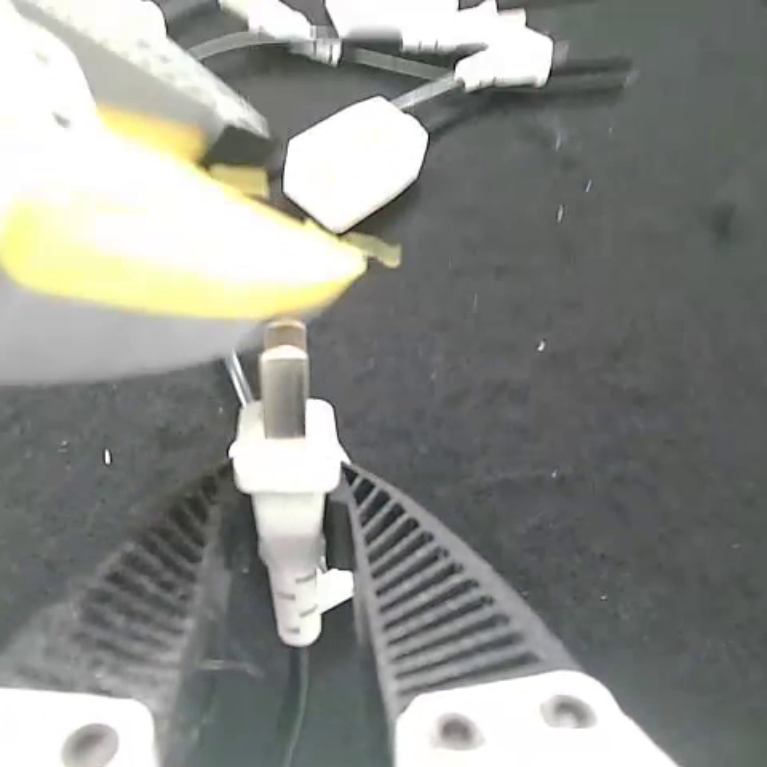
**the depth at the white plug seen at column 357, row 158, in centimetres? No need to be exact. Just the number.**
25

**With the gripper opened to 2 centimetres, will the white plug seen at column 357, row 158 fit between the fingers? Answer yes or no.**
no

